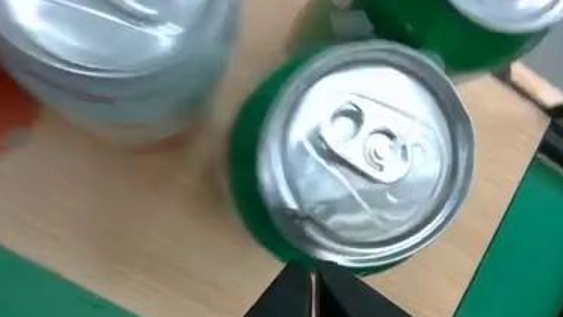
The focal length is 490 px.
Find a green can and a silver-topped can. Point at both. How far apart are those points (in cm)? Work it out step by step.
Green can: pixel (353, 139), depth ≈ 11.7 cm
Silver-topped can: pixel (106, 11), depth ≈ 10.7 cm
Gap across the image ≈ 6.2 cm
Depth gap = 11.7 - 10.7 = 1.0 cm
Total distance = sqrt(gap across the image^2 + depth gap^2) = sqrt(6.2^2 + 1.0^2) = 6.3 cm
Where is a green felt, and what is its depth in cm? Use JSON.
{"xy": [508, 311], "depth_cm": 31.3}
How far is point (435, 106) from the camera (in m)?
0.125
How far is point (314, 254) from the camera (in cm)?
11.7
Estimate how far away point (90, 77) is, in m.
0.108
